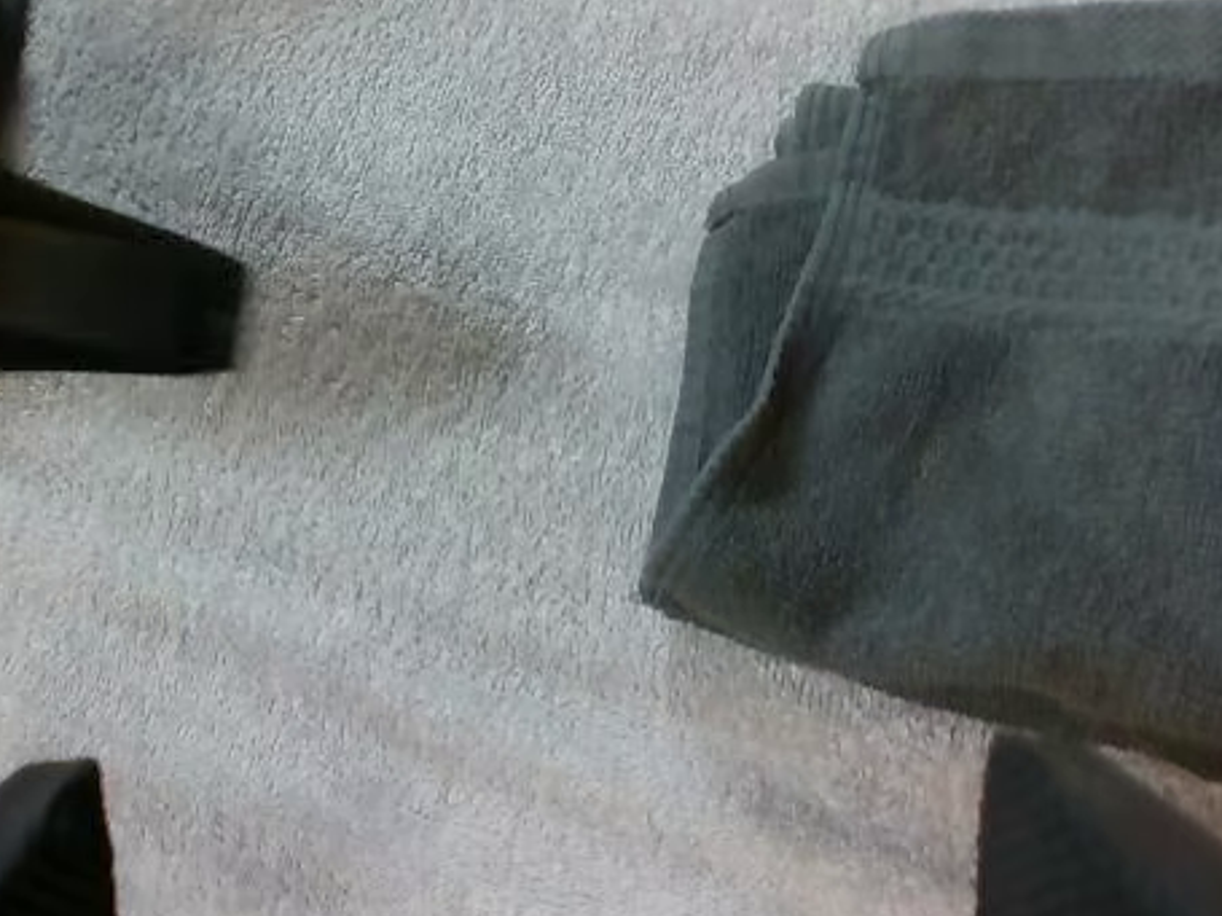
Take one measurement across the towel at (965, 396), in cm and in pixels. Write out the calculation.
Actual size ≈ 16.7 cm
Opposite edges: (965, 14), (965, 713)
Size in pixels = 713 − 14 = 699 px
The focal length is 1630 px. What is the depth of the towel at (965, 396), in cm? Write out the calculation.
Distance = focal length × actual size ÷ size in pixels = 1630 × 16.7 ÷ 699 = 38.9 cm
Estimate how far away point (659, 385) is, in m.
0.428
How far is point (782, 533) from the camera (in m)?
0.380
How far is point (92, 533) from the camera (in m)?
0.505
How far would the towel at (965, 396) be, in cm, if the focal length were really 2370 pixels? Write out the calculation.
Distance = focal length × actual size ÷ size in pixels = 2370 × 16.7 ÷ 699 = 56.6 cm
